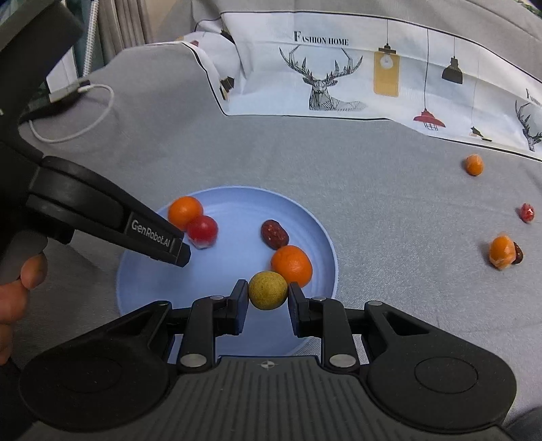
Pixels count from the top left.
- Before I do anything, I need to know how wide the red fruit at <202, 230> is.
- 3.0 centimetres
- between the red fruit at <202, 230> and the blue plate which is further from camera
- the blue plate
